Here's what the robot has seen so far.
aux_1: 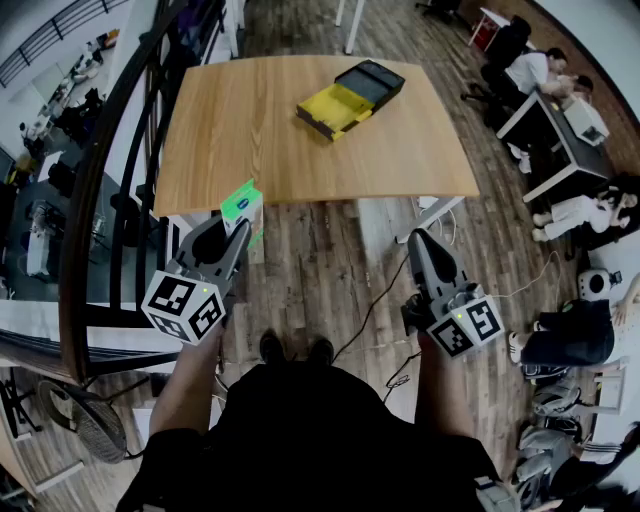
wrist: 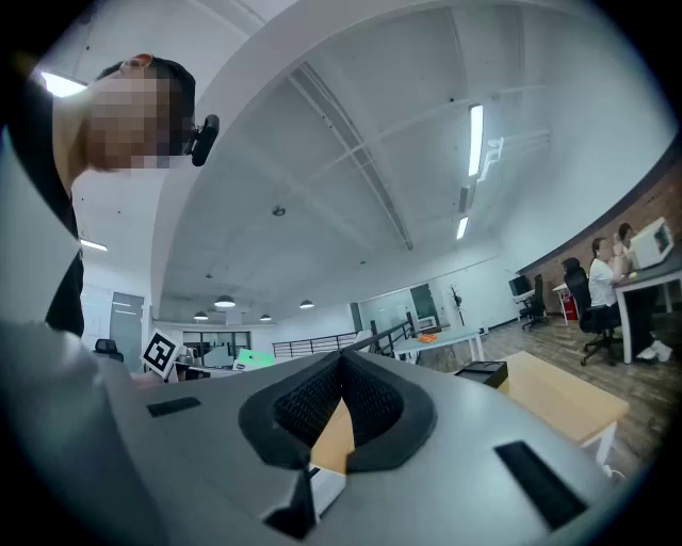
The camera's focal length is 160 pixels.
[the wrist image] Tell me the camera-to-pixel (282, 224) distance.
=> about 3.09 metres
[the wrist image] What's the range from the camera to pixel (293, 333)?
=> about 5.63 metres
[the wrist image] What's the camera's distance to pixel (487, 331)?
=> about 3.53 metres
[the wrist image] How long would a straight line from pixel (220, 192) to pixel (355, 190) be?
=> about 2.26 metres
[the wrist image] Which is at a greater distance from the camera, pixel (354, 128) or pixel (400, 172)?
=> pixel (400, 172)
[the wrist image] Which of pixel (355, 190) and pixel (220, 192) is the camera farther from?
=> pixel (355, 190)
